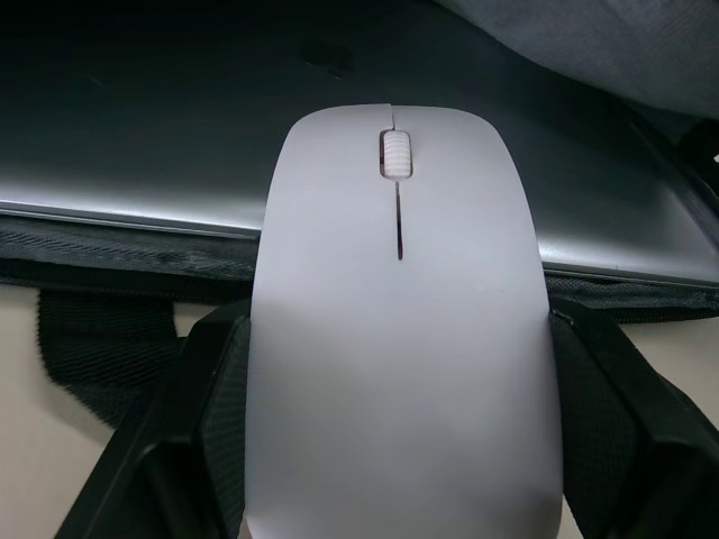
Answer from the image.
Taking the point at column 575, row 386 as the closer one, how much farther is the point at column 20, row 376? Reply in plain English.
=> The depth of the point at column 20, row 376 exceeds that of the point at column 575, row 386 by 46mm.
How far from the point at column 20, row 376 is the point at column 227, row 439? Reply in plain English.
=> Between the point at column 227, row 439 and the point at column 20, row 376, the distance is 87mm.
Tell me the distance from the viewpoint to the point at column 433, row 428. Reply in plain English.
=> Measured from the camera, the point at column 433, row 428 is 71mm away.
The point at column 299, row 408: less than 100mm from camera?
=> yes
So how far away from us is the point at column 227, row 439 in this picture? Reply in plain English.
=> The distance from the camera to the point at column 227, row 439 is 63mm.
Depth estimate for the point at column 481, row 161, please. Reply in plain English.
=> The distance between the lens and the point at column 481, row 161 is 94mm.
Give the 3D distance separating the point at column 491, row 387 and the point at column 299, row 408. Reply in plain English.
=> The distance from the point at column 491, row 387 to the point at column 299, row 408 is 32mm.
